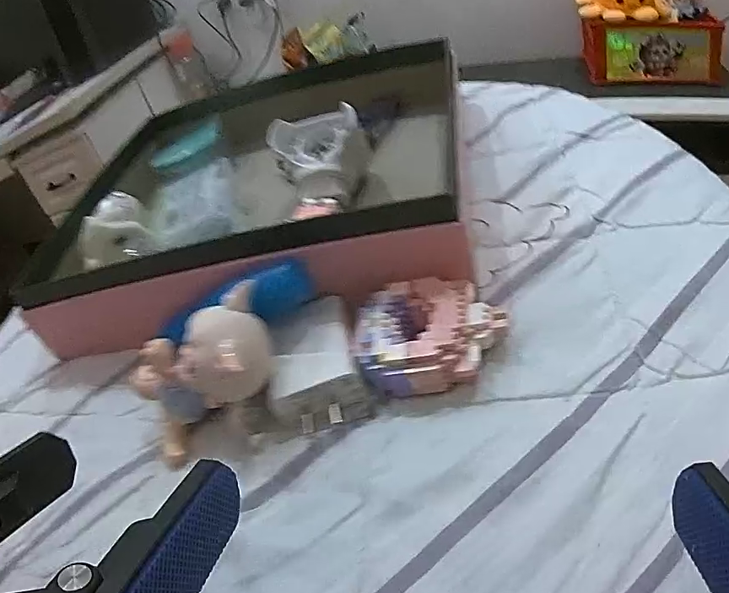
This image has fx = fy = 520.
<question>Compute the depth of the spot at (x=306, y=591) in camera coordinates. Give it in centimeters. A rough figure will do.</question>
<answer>The camera is 16 cm from the spot at (x=306, y=591).</answer>
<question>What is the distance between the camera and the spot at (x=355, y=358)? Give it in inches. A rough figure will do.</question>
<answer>About 8 in from the camera.</answer>
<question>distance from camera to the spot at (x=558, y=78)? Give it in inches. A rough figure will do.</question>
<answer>Approximately 43 in.</answer>
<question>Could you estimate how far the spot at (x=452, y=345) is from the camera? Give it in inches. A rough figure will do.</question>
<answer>8 in or so.</answer>
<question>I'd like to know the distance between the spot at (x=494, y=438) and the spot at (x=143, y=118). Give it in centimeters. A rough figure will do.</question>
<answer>Somewhere around 133 cm.</answer>
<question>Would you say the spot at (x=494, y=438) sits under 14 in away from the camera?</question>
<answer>yep</answer>
